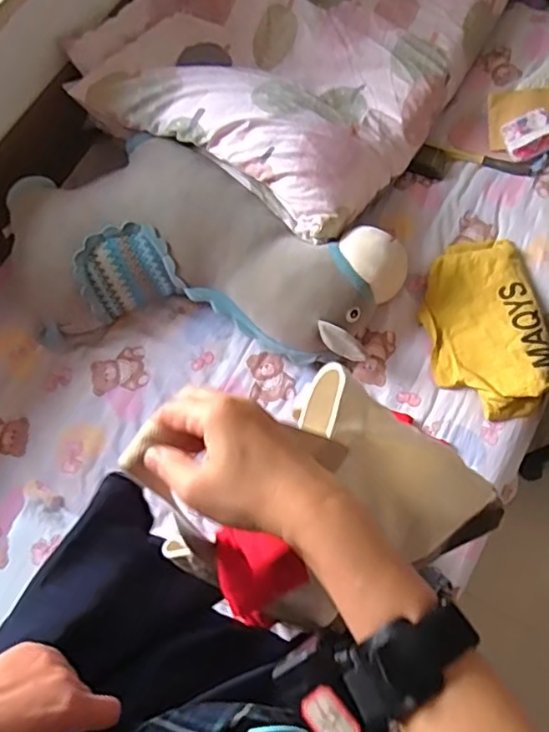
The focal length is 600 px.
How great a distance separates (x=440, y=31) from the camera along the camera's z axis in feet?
4.589

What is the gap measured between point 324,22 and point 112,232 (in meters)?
0.718

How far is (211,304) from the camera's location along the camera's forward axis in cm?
128.2

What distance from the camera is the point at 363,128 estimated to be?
1.278m

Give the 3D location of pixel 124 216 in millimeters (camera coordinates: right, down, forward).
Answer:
(-304, -309, 1260)

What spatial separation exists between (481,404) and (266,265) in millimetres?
524

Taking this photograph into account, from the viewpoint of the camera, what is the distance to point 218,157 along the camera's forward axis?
1.223 m

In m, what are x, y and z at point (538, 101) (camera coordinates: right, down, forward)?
(0.616, -0.618, 1.322)

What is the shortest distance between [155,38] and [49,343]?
708 mm

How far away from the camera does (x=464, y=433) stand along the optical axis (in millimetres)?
1206

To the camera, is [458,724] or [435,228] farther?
[435,228]

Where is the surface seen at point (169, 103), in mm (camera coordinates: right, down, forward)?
(-211, -534, 1222)

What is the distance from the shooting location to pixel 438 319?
1.268 m

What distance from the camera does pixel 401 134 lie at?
1.302 metres

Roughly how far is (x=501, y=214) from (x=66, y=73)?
1.007 metres

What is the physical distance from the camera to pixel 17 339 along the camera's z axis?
4.435 ft

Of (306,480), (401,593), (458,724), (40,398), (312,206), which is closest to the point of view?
(458,724)

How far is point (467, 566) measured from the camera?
3.739ft

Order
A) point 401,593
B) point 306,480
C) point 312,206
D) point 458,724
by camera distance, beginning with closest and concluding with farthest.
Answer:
1. point 458,724
2. point 401,593
3. point 306,480
4. point 312,206

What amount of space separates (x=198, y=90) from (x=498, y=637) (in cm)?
165.3

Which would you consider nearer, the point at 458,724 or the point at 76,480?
the point at 458,724

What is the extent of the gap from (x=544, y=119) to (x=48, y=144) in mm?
1117

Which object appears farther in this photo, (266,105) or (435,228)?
(435,228)
